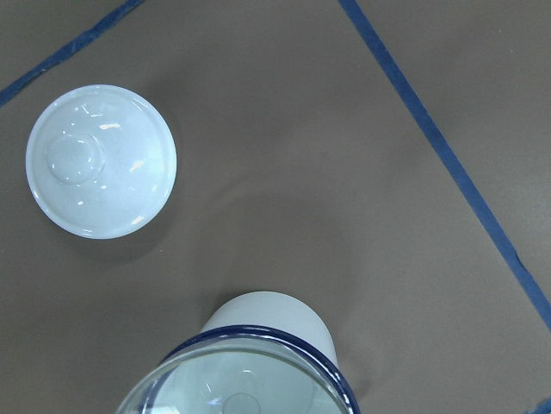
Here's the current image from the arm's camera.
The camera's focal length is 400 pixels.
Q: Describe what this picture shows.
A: A view from above of a grey-brown surface marked with blue lines, with a shiny round white item and, at the bottom edge, a white object with a dark blue rim and a clear rounded edge over it.
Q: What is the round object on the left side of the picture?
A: A shiny white dish or lid
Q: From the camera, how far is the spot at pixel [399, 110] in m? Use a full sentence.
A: The spot at pixel [399, 110] has a depth from the camera of 0.276 metres.
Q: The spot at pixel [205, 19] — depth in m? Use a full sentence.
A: From where the picture was taken, the spot at pixel [205, 19] is about 0.283 metres away.
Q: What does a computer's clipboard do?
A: It temporarily holds copied or cut content so it can be pasted elsewhere.
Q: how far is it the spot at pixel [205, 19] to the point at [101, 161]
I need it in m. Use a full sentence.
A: The 3D distance between the spot at pixel [205, 19] and the point at [101, 161] comes to 0.124 metres.
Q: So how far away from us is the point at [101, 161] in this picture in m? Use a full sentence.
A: The z-distance from the camera to the point at [101, 161] is 0.252 metres.
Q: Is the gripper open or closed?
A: Can't tell; no gripper fingers are clearly visible
